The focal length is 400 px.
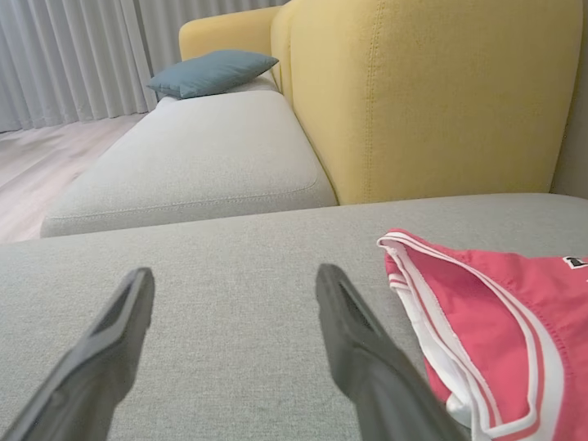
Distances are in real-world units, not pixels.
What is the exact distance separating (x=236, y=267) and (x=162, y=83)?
1685mm

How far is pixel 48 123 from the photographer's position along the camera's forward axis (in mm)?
3666

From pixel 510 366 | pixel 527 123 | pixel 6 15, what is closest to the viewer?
pixel 510 366

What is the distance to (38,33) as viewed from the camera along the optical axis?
132.01 inches

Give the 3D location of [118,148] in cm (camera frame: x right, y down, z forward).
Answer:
(-44.8, -18.6, 98.7)

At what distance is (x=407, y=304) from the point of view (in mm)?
301

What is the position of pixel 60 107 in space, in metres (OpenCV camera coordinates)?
(-2.227, -1.092, 3.618)

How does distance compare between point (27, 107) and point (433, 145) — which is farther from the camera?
point (27, 107)

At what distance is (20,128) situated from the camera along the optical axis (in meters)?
3.643

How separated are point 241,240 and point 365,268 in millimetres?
143

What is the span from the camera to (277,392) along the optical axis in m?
0.260

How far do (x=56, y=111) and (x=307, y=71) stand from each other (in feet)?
11.477

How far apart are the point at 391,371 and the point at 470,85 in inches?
23.67

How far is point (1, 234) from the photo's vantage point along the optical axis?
1439 mm

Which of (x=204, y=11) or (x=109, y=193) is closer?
(x=109, y=193)

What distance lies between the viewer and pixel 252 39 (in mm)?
2776

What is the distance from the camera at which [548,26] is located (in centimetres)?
58.2

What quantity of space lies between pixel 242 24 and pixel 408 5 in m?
2.479

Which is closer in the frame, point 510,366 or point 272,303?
point 510,366

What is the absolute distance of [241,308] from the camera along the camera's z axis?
33.3cm

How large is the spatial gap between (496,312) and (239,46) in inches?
112.16

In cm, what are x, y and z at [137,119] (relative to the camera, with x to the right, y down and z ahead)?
(-137.0, -89.0, 343.7)

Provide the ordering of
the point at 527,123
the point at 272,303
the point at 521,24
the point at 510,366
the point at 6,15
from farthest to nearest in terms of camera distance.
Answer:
the point at 6,15 > the point at 527,123 > the point at 521,24 > the point at 272,303 > the point at 510,366
